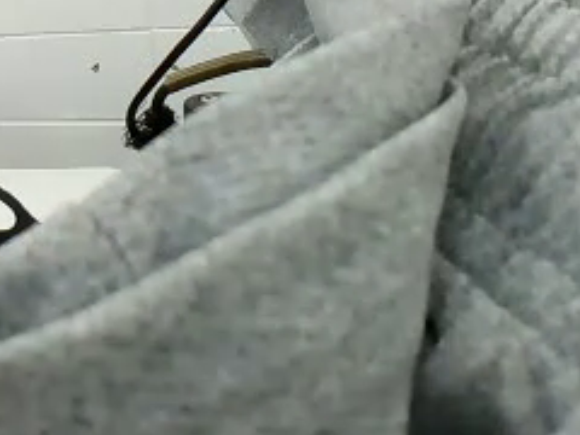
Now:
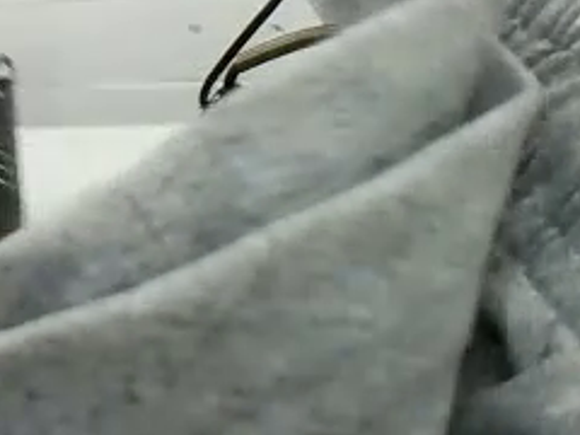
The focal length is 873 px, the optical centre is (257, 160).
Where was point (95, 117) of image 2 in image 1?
[1, 155]
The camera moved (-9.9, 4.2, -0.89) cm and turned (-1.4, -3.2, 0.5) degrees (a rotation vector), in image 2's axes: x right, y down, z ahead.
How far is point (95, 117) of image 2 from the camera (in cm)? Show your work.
In image 1: (1, 155)
Lens distortion: too large to triangulate
Depth: about 182.6 cm
